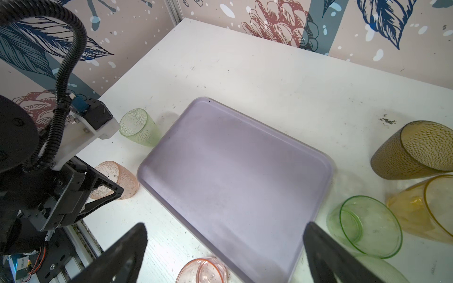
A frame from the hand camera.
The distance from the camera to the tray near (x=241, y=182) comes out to 34.7cm.
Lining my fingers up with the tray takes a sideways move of 3.7cm to the right.
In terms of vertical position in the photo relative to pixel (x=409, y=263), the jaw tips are further up.
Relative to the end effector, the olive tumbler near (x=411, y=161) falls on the right.
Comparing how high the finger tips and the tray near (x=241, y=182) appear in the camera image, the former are lower.
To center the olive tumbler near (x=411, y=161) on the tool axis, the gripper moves 27.3cm to the right and 4.5cm down.
